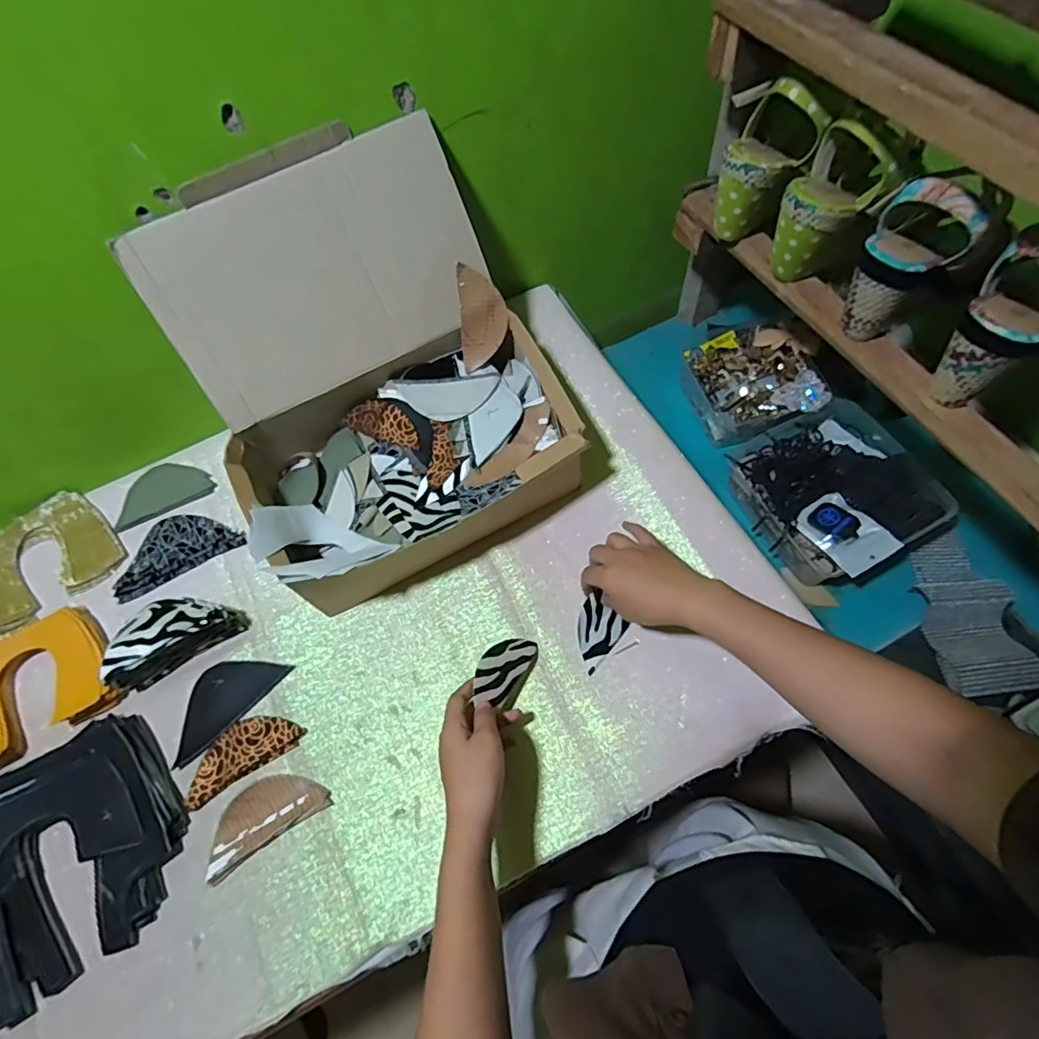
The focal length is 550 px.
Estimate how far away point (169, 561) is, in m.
0.630
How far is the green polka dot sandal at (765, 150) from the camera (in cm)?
55.5
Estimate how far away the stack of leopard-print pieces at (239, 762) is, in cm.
53.5
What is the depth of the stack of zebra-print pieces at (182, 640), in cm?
56.3
